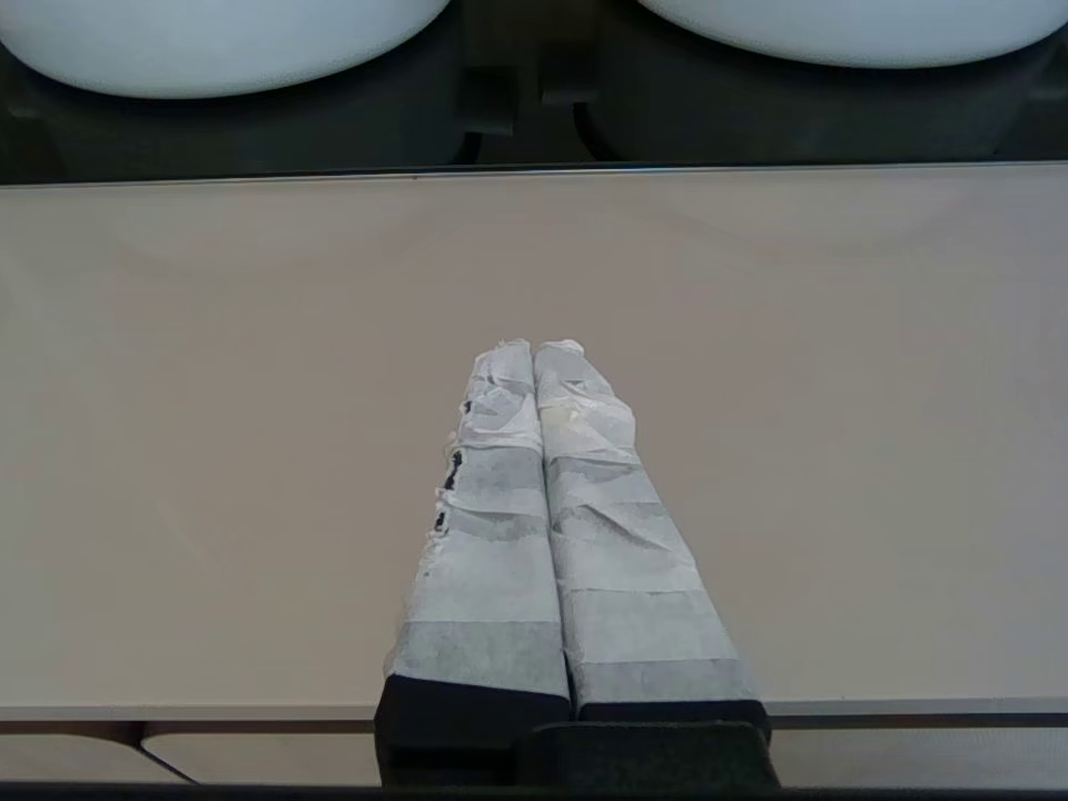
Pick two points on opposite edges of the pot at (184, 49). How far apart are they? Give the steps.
True size ~ 22.6 cm
Edges: (8, 49), (391, 49)
Size in pixels = 391 - 8 = 383 px
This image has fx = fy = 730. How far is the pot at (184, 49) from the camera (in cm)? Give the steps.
Distance from the camera = focal length * true size / size in pixels = 730 * 22.6 / 383 = 43.1 cm
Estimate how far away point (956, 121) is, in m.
0.399
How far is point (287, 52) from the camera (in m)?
0.417
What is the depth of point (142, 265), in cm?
33.6
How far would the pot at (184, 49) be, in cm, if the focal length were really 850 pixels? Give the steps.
Distance from the camera = focal length * true size / size in pixels = 850 * 22.6 / 383 = 50.2 cm
